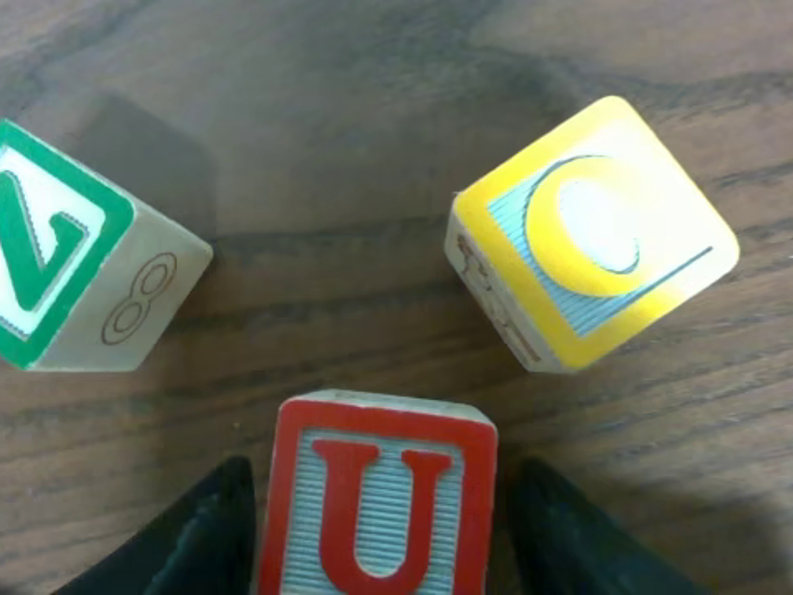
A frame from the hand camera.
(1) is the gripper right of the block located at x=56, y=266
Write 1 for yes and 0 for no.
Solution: 1
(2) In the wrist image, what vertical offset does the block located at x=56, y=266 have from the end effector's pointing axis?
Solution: Move 41 mm up.
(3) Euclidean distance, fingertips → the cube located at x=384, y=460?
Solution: 20 mm, roughly.
